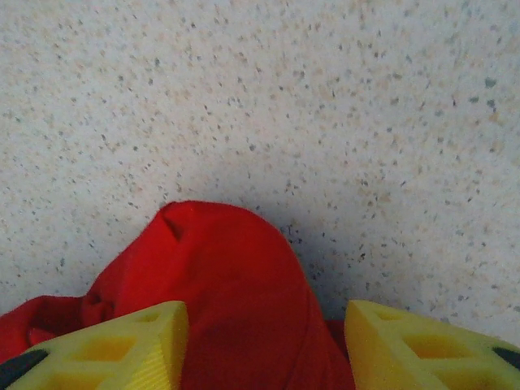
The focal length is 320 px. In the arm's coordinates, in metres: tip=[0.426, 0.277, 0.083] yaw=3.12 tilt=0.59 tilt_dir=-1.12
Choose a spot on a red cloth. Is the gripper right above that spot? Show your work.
Red cloth: pixel (212, 256)
Where the gripper would land: (305, 275)
Offset right in the image ≈ -0.029 m
Offset up in the image ≈ 0.014 m
Image right, in the arm's axes = (cos(yaw), sin(yaw)) = (cos(3.12), sin(3.12)) = (-1.000, 0.022)
Image up, in the arm's axes = (-sin(yaw), cos(yaw)) = (-0.022, -1.000)
Move = offset right * image right + offset up * image up = -0.029 * (-1.000, 0.022) + 0.014 * (-0.022, -1.000) = (0.029, -0.015) m
New position = tip + move = (0.426, 0.277) + (0.029, -0.015) = (0.455, 0.262) m
Length of the move = sqrt(0.029^2 + (-0.015)^2) = 0.033 m
Lined up (within 0.02 m)? 0.033 >= 0.02, so no
